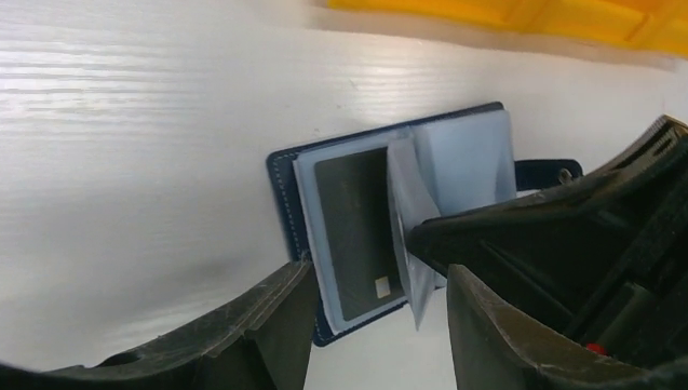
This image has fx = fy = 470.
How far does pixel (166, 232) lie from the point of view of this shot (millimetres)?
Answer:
211 mm.
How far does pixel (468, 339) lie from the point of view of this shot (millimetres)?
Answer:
98 mm.
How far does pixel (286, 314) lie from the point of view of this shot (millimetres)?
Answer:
112 mm.
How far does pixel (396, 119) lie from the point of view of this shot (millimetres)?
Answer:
264 mm.
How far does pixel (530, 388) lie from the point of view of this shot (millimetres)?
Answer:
53 mm.
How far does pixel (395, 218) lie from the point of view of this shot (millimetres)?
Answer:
242 mm.
